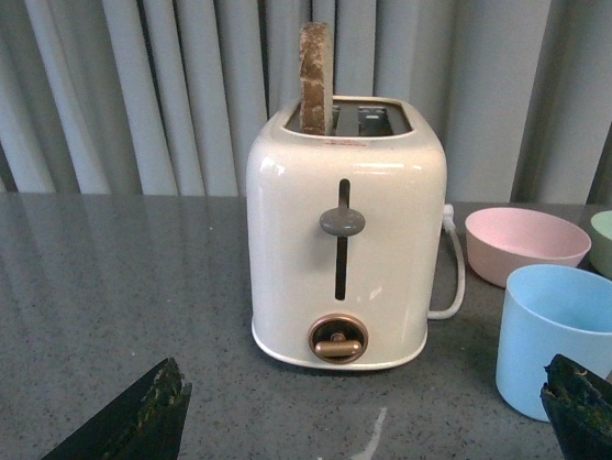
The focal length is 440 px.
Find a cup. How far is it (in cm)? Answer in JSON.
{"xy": [565, 310], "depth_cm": 30.0}
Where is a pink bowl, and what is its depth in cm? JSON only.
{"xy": [509, 239], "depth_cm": 49.0}
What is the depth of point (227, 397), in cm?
29.9
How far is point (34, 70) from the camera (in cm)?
58.0
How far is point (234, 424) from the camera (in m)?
0.279
